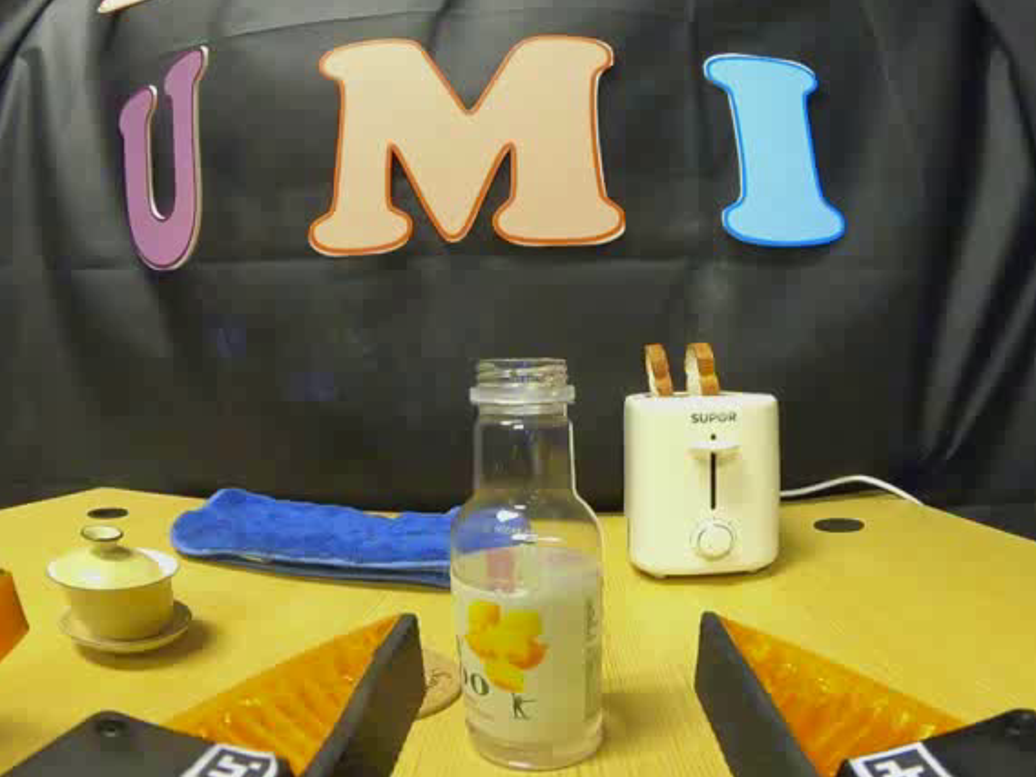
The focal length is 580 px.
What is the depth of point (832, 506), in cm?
69.7
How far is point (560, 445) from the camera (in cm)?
23.1
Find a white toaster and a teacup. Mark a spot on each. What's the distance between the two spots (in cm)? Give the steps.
White toaster: at (701, 478), depth ≈ 46.6 cm
Teacup: at (117, 591), depth ≈ 24.7 cm
Difference in the image plane ≈ 38.0 cm
Depth difference = 46.6 − 24.7 = 21.9 cm
Distance = √(difference in the image plane² + depth difference²) = √(38.0² + 21.9²) = 43.9 cm
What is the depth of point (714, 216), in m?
0.693
